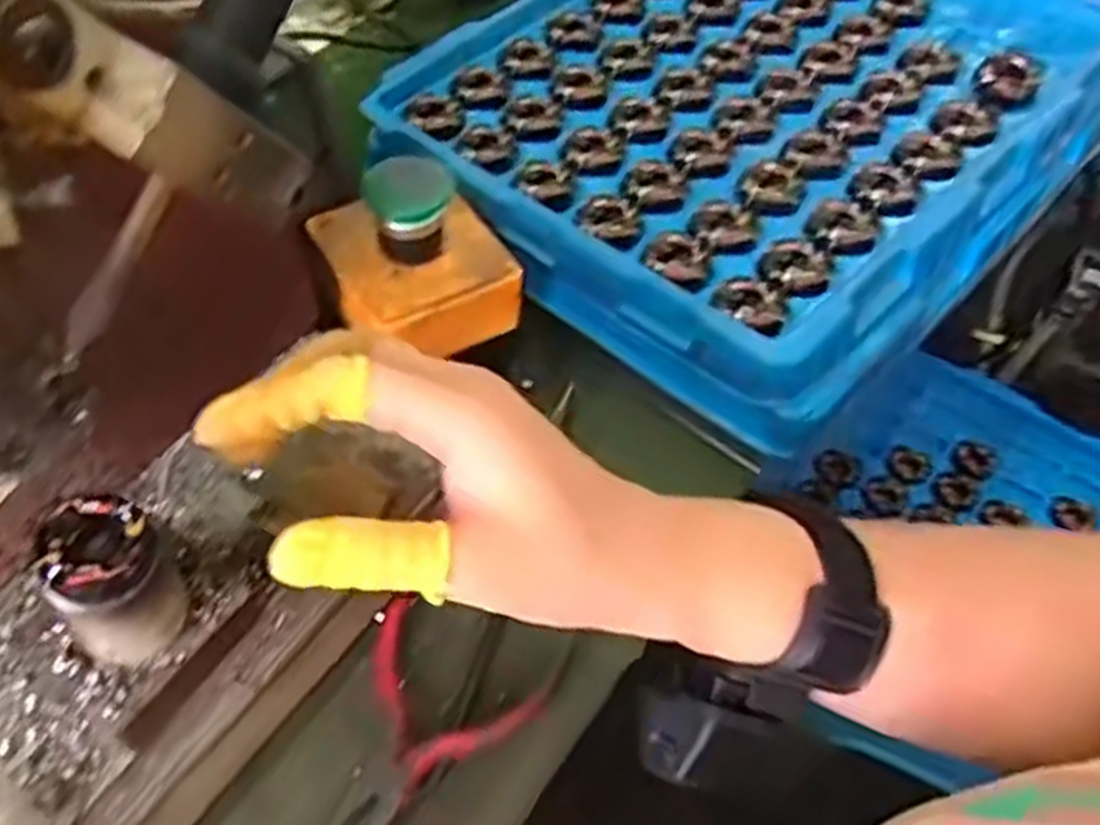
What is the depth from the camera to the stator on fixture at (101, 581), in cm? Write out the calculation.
Edges: (60, 502), (158, 656)
Physical size parallel to the image plane ≈ 5.4 cm
Size in pixels = √((158 − 60)² + (656 − 502)²) = 183 px
Focal length ≈ 970 px
Depth = focal length × physical size / size in pixels = 970 × 5.4 / 183 = 28.6 cm
